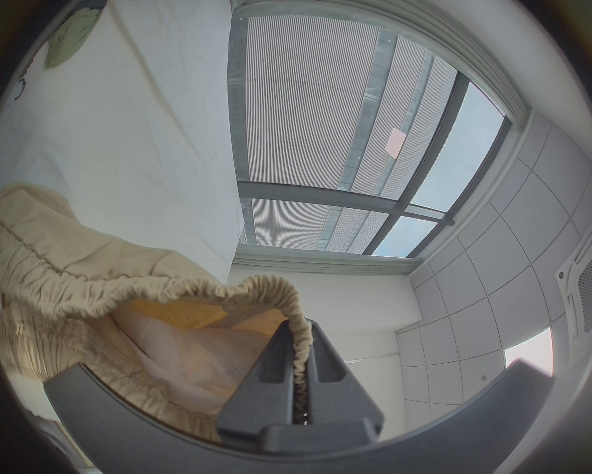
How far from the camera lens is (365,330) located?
6.270ft

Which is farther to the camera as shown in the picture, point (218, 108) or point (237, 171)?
point (237, 171)

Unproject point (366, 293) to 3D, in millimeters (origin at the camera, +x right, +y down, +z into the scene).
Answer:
(1000, 794, 2097)

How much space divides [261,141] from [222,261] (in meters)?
0.937

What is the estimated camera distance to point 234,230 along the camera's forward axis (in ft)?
4.246

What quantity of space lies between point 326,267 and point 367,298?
30.01 inches

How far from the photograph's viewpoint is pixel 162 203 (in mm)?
430

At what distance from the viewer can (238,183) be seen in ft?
4.435

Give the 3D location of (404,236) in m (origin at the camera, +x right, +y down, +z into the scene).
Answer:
(1.459, -0.008, 1.907)

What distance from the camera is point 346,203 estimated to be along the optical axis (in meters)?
1.404

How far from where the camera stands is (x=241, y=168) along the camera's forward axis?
1265mm

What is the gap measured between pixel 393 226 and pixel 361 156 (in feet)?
3.293

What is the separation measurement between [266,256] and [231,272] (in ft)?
1.893

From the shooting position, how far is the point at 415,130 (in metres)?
0.937

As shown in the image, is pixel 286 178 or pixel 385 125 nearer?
pixel 385 125

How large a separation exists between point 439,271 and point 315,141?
2320mm

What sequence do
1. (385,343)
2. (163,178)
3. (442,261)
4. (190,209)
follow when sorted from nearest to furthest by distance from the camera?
(163,178), (190,209), (442,261), (385,343)

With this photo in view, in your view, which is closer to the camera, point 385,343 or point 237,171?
point 237,171

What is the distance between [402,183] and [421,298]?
1863 mm

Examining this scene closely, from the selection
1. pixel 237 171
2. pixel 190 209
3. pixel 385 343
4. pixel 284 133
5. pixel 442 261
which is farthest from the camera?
pixel 385 343

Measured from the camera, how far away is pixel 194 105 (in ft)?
1.501

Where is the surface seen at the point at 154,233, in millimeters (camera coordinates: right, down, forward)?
(-451, -14, 408)

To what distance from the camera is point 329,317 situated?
1.845 meters
